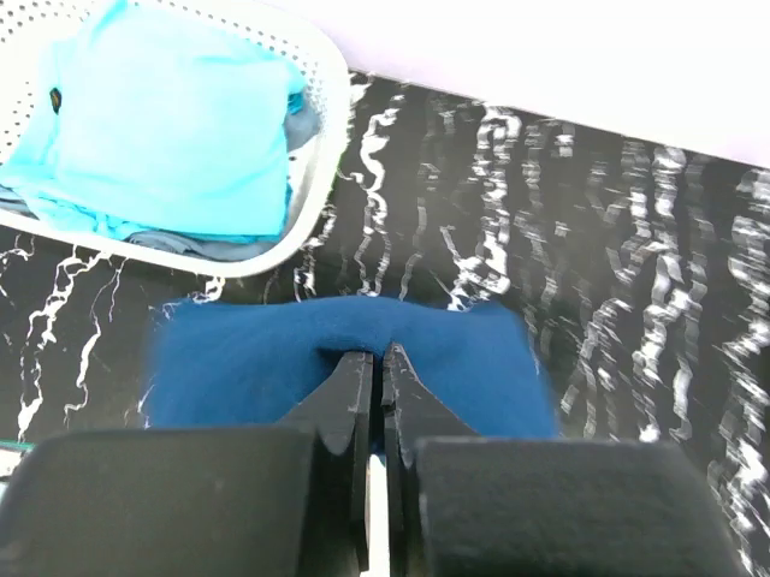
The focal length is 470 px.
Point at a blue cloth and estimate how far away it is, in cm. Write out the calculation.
Location: (164, 138)
Opposite edges: (36, 105), (285, 146)
Span in pixels = √((285 − 36)² + (146 − 105)²) = 252 px
True span ≈ 22.9 cm
Distance from the camera = focal length × true span / span in pixels = 470 × 22.9 / 252 = 42.7 cm
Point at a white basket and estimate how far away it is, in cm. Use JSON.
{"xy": [30, 24], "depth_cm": 44.1}
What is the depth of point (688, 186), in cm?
55.3
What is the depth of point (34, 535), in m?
0.030
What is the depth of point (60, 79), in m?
0.412
